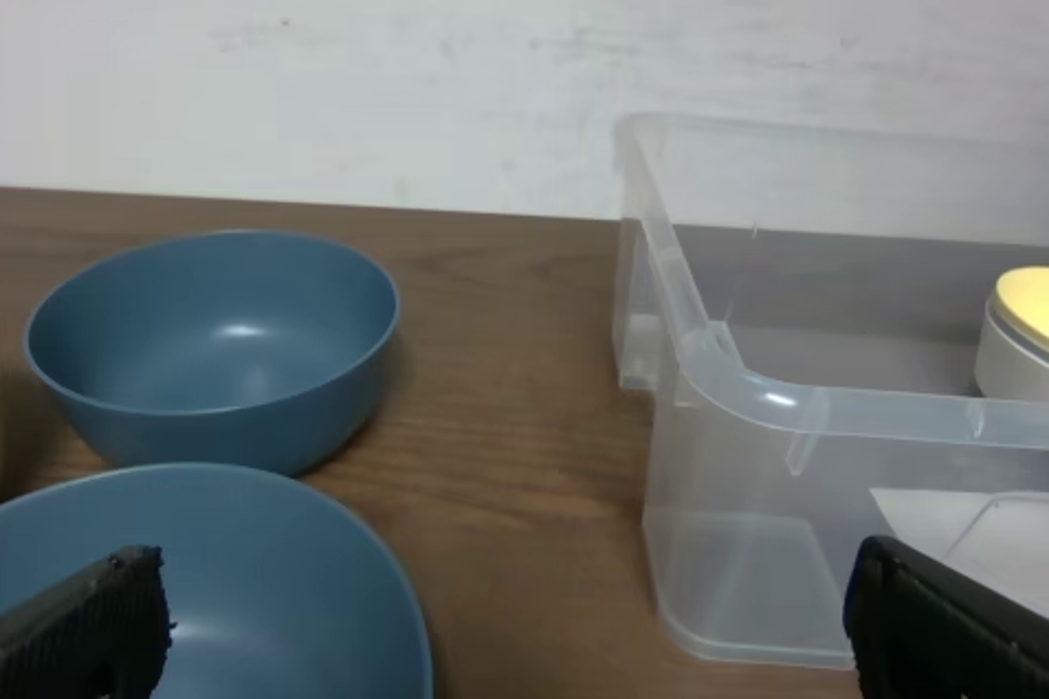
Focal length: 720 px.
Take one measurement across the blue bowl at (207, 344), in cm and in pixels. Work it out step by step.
Real size ≈ 15.3 cm
Edge pixels: (27, 339), (382, 358)
Size in the image = sqrt((382 - 27)^2 + (358 - 339)^2) = 356 px
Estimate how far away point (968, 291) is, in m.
0.453
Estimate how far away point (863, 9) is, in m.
0.526
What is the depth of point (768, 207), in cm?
42.8
